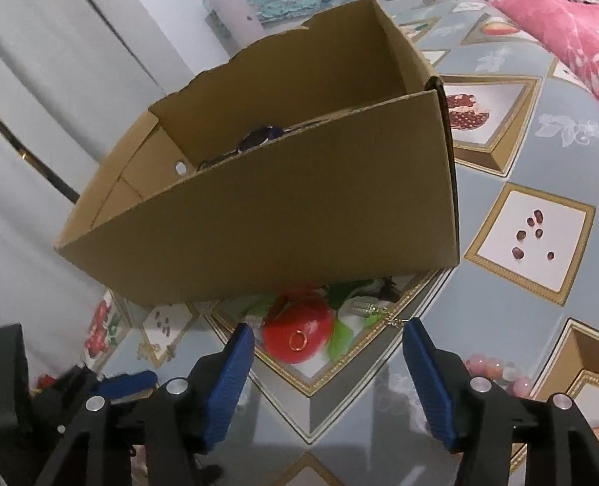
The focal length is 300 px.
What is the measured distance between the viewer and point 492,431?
49mm

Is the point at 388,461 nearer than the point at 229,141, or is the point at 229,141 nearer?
the point at 388,461

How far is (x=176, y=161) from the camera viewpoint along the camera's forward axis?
14.29 inches

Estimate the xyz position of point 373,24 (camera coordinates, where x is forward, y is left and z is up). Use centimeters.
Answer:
(21.6, -6.2, 20.2)

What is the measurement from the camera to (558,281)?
4.48 inches

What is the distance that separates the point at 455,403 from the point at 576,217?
5.74 inches

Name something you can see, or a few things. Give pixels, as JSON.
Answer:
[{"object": "apple-print ring", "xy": [298, 340]}, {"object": "bracelet", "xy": [495, 370]}, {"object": "dark watch", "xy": [259, 139]}]

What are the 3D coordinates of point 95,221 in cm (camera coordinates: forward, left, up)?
(24.5, 20.1, 2.3)

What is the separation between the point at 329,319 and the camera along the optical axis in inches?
6.92

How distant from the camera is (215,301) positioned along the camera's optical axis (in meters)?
0.230

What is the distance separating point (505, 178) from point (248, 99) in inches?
10.46

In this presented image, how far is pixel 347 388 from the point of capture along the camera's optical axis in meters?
0.146

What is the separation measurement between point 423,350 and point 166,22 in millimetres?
1932

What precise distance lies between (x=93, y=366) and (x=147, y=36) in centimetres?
176.3

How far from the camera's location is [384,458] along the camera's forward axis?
0.115 metres

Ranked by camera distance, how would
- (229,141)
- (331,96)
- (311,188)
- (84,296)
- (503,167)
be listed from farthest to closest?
(84,296) > (229,141) > (331,96) > (503,167) > (311,188)

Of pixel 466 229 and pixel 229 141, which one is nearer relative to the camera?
pixel 466 229

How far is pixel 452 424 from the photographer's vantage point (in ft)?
0.188
